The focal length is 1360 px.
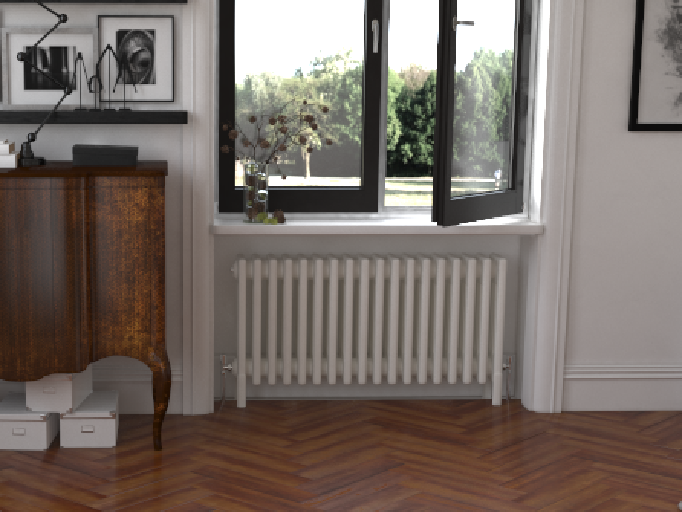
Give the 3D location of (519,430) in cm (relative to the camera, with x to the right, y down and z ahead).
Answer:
(81, 80, 625)

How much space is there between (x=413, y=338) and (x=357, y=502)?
1738 mm

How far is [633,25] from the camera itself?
21.0ft

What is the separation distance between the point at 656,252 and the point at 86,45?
111 inches

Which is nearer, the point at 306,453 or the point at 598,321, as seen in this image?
the point at 306,453

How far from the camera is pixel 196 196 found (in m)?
6.22

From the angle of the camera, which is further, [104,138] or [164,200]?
[104,138]

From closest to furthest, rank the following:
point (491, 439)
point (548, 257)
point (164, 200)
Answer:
1. point (164, 200)
2. point (491, 439)
3. point (548, 257)

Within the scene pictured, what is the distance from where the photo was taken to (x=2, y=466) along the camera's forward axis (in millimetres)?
5465

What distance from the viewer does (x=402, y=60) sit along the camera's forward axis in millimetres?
9637

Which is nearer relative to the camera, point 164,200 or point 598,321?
point 164,200

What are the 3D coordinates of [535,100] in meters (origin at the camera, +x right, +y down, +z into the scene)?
(0.92, -0.74, 6.63)

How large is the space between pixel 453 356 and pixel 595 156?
1152 mm

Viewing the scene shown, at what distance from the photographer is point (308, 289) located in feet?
22.2

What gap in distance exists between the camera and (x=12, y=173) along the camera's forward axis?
543 cm

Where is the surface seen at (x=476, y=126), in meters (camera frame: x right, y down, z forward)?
(0.61, -0.59, 6.30)

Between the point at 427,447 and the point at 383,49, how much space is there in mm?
1912

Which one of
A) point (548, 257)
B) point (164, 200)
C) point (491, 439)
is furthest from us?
point (548, 257)

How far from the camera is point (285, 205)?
657 cm

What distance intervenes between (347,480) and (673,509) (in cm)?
124

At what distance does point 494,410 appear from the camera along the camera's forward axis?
6.60 meters

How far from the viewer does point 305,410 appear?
6506 mm

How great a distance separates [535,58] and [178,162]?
1.79 metres
